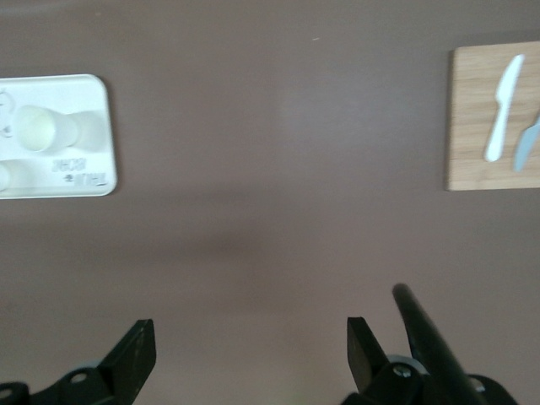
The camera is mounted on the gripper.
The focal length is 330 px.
> Not the pixel distance, the real one: how far is pixel [121, 336] from pixel [229, 34] (metres)? Leave out the unit.
0.63
> Report the depth value at pixel [340, 158]. [metres] Leave out the unit.
0.58
> For my depth test, please say which of pixel [229, 34] and pixel [121, 336] is the farther object.
pixel [121, 336]
> Would you say pixel [231, 134] lies more than 0.3 metres from where the camera is?
yep
